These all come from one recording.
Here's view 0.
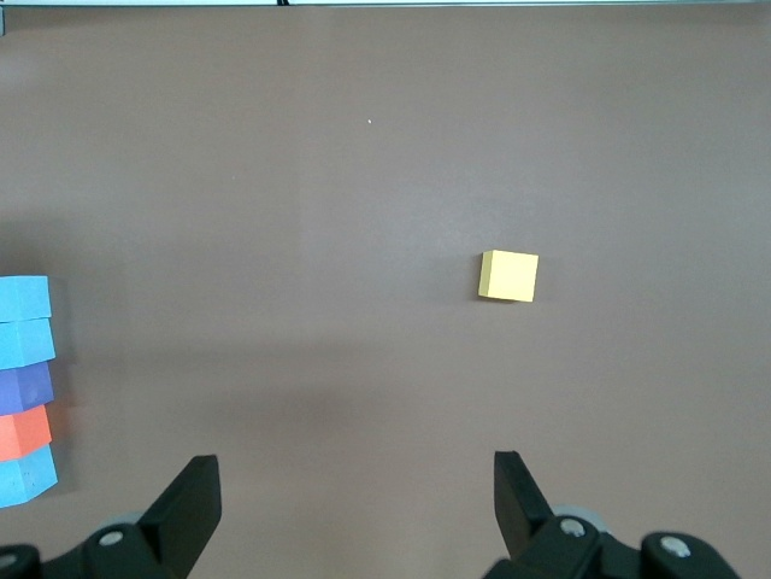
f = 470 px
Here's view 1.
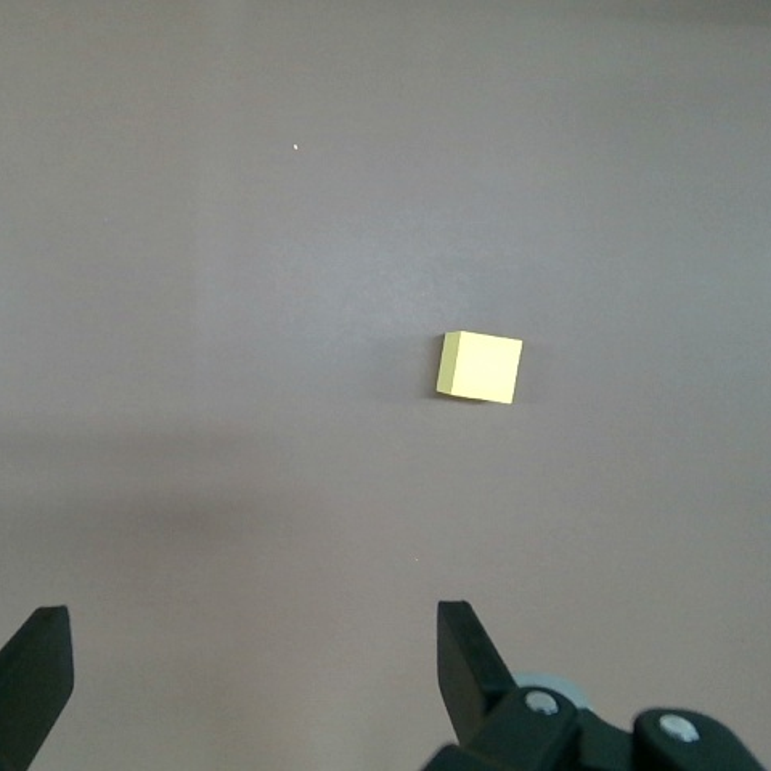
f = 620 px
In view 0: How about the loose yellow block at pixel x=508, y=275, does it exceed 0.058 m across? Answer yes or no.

yes

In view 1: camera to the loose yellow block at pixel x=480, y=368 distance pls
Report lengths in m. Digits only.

0.591

